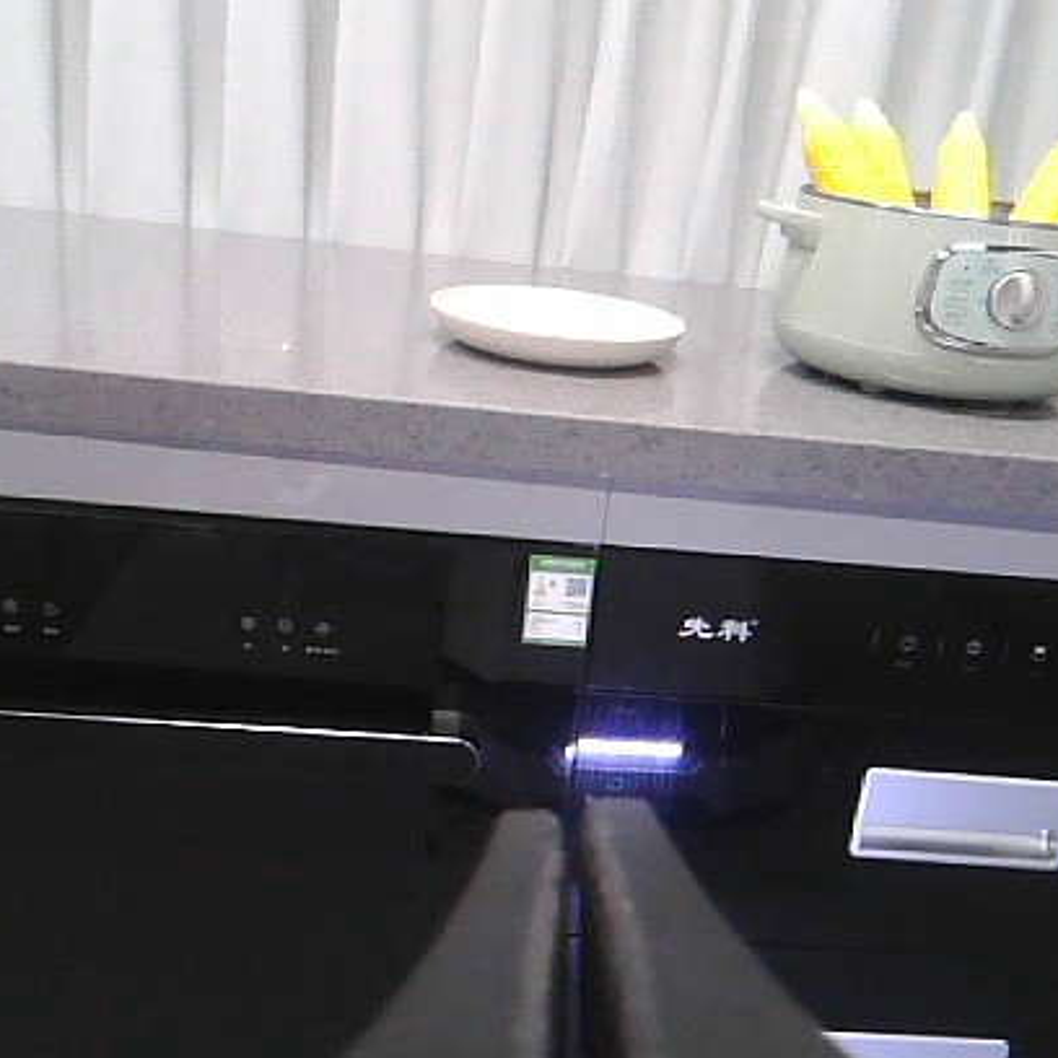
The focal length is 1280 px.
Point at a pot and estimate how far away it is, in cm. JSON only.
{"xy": [914, 299], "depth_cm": 90.8}
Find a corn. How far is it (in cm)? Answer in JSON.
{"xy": [1056, 193], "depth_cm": 99.8}
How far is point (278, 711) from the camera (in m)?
0.89
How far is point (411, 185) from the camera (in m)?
1.39
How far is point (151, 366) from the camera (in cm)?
82.2
